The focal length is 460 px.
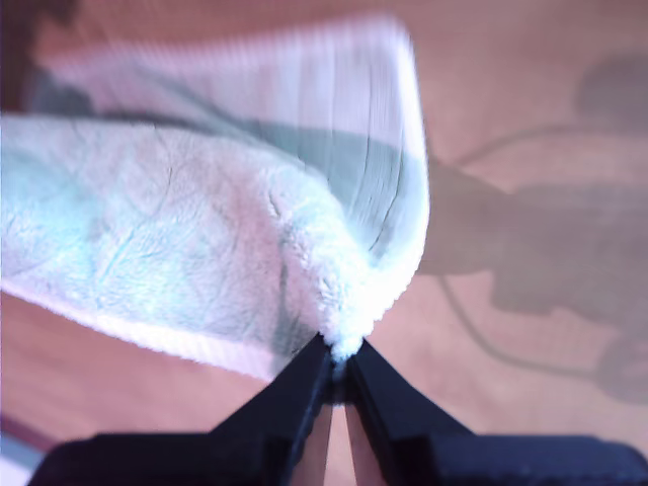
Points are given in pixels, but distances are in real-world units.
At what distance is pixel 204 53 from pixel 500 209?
0.681 feet

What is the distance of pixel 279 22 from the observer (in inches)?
11.13

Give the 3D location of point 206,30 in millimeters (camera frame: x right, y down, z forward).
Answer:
(-80, -138, 295)

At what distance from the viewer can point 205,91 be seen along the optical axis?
295mm

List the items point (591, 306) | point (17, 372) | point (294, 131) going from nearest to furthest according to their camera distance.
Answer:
1. point (591, 306)
2. point (294, 131)
3. point (17, 372)

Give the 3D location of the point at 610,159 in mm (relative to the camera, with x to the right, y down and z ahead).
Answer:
(143, -44, 237)

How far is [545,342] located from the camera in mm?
245

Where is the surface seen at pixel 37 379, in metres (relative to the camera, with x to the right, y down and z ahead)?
(-0.212, 0.097, 0.333)

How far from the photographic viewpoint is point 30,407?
335 mm

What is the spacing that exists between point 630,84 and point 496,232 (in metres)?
0.099

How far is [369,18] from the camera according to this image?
0.882ft

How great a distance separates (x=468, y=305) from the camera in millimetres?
255

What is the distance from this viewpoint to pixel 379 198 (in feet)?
0.865

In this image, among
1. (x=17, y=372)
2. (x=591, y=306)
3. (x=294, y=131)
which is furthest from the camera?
(x=17, y=372)

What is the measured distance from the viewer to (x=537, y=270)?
0.807 ft

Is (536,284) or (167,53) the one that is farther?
(167,53)

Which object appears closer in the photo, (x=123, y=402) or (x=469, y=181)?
(x=469, y=181)

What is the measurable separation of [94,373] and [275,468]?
1.005 ft

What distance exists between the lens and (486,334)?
253 millimetres

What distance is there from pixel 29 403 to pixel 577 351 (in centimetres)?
36.7

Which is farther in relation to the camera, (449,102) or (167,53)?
(167,53)

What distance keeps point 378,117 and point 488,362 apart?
15.2 centimetres

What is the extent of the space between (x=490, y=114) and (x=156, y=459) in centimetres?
24.5
